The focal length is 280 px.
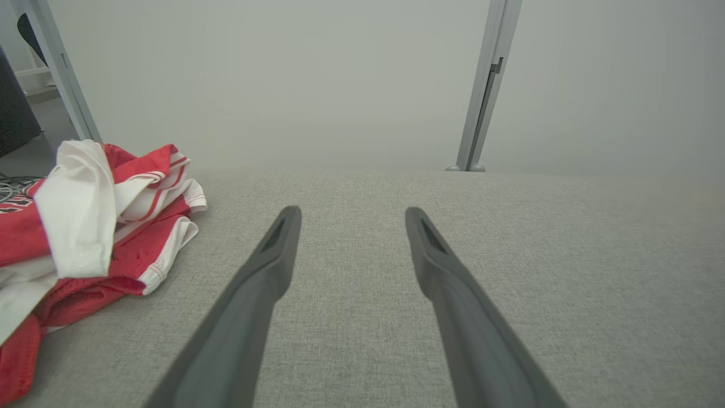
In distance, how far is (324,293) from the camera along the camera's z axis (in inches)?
8.78

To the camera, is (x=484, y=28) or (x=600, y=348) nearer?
(x=600, y=348)

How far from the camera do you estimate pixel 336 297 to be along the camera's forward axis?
0.719 ft

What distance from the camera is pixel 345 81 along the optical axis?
2.109ft

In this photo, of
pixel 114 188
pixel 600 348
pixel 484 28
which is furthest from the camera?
pixel 484 28

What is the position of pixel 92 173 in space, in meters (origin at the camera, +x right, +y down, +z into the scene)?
(-0.208, -0.015, 0.205)

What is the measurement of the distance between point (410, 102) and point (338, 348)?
588 mm

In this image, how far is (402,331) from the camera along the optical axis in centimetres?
19.6

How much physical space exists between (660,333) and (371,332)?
21.3 centimetres

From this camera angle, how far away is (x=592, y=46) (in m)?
0.590

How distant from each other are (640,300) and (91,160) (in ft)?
1.482

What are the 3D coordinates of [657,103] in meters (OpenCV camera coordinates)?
(0.719, -0.217, 0.638)

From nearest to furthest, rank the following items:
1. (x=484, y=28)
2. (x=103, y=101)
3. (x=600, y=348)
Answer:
(x=600, y=348) < (x=484, y=28) < (x=103, y=101)

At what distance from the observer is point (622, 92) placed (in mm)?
633

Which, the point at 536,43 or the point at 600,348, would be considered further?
the point at 536,43

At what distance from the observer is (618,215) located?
31.4 cm

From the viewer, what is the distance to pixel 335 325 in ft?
0.654

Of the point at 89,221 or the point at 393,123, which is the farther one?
the point at 393,123

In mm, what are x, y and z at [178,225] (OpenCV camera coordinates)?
(-179, 31, 267)

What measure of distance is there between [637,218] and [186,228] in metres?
0.495

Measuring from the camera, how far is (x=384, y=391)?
0.539 feet

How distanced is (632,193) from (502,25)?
1.398ft

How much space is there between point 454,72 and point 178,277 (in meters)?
0.637
